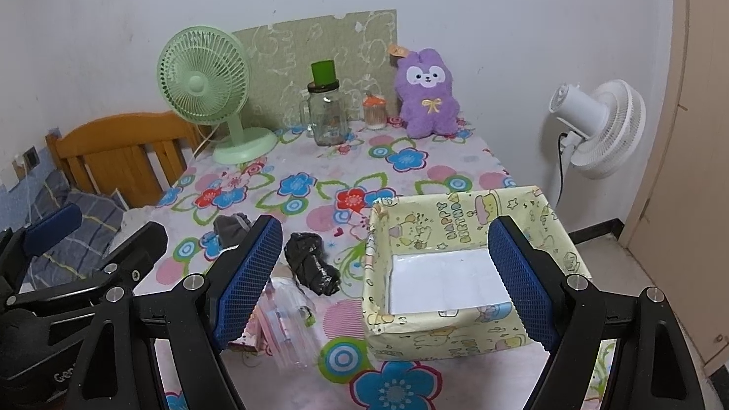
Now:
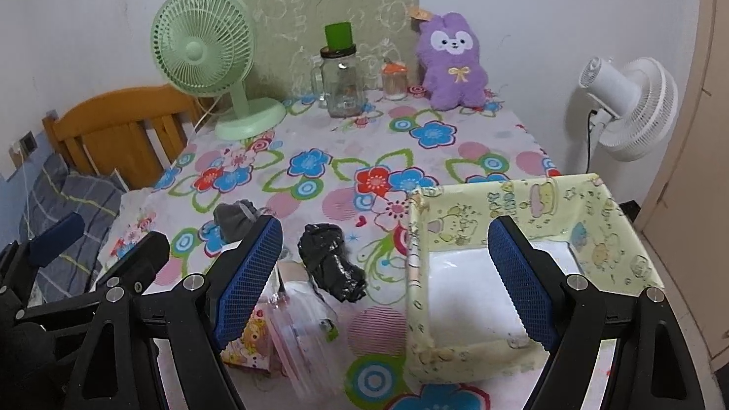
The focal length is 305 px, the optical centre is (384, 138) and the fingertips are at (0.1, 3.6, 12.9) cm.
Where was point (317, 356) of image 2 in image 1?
[296, 335]
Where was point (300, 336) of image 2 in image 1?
[282, 318]
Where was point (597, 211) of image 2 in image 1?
[537, 217]
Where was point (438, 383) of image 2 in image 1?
[396, 360]
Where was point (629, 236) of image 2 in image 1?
[561, 237]
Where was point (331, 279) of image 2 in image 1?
[310, 276]
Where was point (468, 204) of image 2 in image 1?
[421, 212]
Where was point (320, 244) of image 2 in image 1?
[302, 247]
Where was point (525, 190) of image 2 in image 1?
[470, 200]
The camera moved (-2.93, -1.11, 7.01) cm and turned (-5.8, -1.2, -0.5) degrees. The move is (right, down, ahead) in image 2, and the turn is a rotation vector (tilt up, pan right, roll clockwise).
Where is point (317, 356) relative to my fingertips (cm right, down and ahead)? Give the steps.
Same point in image 1: (296, 335)
Lens distortion: too large to triangulate
Estimated depth ≈ 20.0 cm
Right of the camera ≈ -5.5 cm
Down from the camera ≈ 18.0 cm
Offset = (right, down, depth) − fingertips = (-5.5, 18.0, 20.0) − (0.1, 3.6, 12.9) = (-5.6, 14.4, 7.1) cm
Between the fingers? no
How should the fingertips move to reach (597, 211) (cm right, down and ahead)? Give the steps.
Same point in image 1: (537, 217)
Lens distortion: too large to triangulate
Estimated depth ≈ 23.6 cm
Right of the camera ≈ 20.7 cm
Down from the camera ≈ 7.1 cm
Offset = (right, down, depth) − fingertips = (20.7, 7.1, 23.6) − (0.1, 3.6, 12.9) = (20.6, 3.5, 10.7) cm
Between the fingers? no
